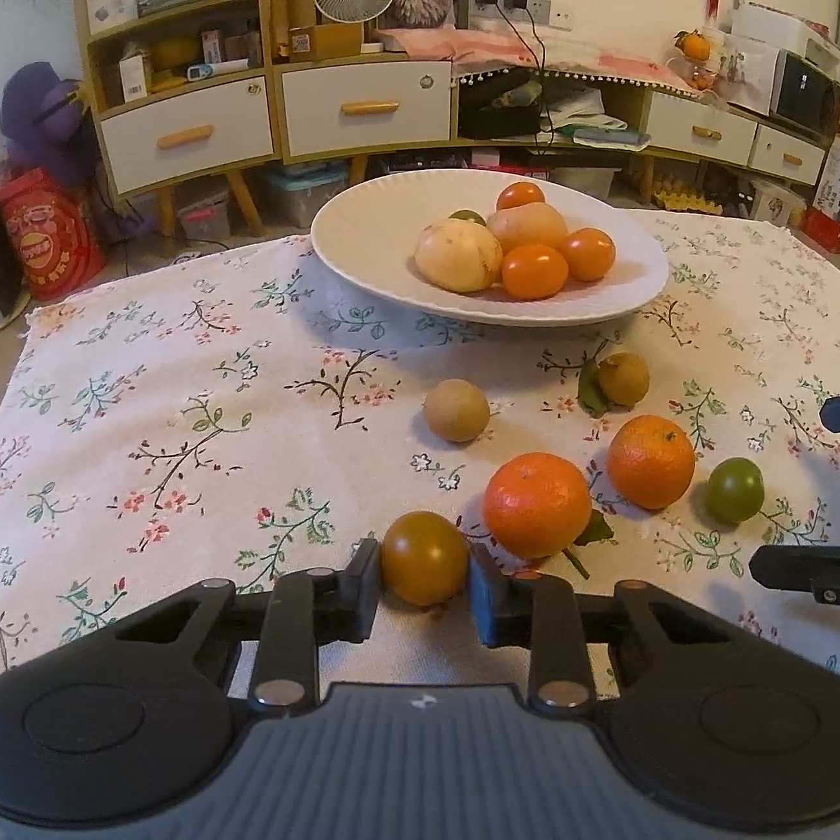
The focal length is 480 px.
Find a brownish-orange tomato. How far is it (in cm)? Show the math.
Location: (425, 562)
Opposite edges: (425, 511), (425, 609)
Size in pixels = 609 - 511 = 98 px
Real size ≈ 3.1 cm
Depth = focal length * real size / size in pixels = 480 * 3.1 / 98 = 15.2 cm
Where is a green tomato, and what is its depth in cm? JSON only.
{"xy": [735, 488], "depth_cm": 17.0}
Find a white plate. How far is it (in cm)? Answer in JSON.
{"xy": [372, 219], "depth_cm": 28.9}
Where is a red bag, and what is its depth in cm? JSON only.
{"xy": [47, 238], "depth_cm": 81.3}
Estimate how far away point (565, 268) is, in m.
0.250
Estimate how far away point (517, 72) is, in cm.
83.0
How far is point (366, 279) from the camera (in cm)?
22.4
